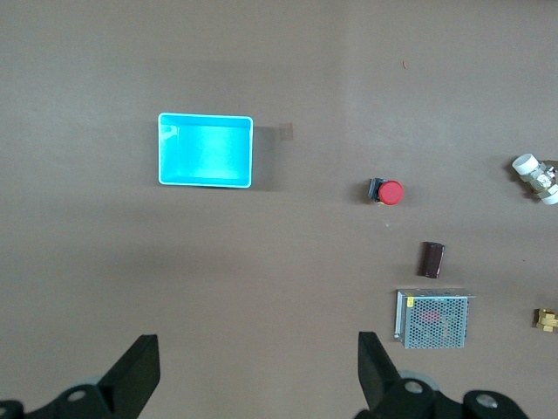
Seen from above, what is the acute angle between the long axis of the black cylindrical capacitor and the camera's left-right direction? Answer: 82°
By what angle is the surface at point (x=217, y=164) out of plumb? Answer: 90°
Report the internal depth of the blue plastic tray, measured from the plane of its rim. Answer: 68 mm
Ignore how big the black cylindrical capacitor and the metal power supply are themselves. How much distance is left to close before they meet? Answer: 26 mm
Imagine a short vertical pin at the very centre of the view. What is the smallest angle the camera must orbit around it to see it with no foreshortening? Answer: 82°
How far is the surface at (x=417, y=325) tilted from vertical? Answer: 88°
